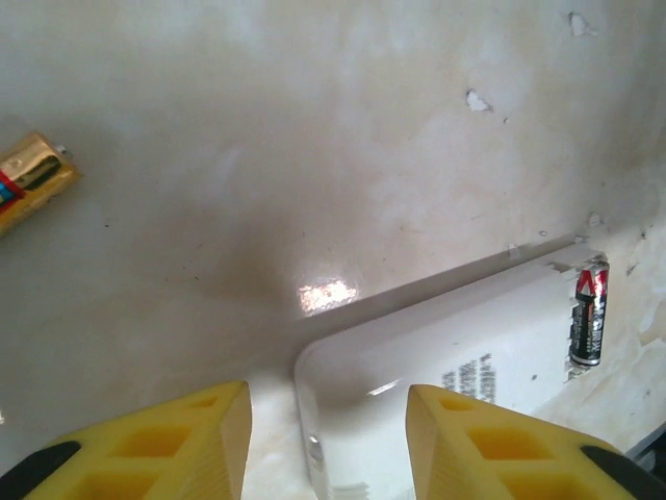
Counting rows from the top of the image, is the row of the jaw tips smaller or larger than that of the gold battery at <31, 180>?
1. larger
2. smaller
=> 1
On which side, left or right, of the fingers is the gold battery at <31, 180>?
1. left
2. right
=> 1
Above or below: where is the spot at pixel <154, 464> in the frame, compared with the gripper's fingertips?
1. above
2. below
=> 2
